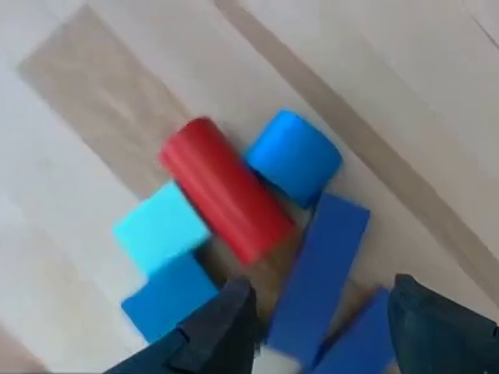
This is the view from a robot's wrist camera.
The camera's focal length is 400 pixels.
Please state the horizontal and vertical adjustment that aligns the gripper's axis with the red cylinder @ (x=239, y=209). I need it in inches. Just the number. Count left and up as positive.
1.1, 0.3
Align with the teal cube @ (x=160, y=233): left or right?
left
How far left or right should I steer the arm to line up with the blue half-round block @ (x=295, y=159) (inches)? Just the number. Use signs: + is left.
0.2
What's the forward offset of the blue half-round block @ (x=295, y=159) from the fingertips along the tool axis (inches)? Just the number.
2.9
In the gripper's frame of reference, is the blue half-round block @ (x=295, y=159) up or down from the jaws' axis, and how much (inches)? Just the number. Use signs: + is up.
0.9
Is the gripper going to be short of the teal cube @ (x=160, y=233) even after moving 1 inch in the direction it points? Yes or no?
yes
